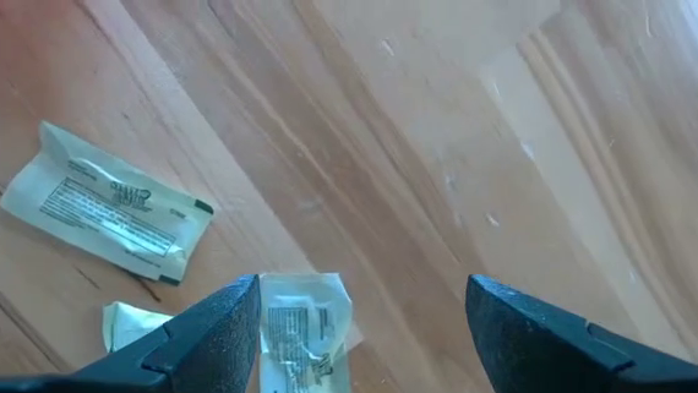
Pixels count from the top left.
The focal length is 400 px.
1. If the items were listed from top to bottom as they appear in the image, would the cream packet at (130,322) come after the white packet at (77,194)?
Yes.
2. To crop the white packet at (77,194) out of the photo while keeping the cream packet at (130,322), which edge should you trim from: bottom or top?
Top.
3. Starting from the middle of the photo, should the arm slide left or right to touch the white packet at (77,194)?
Left.
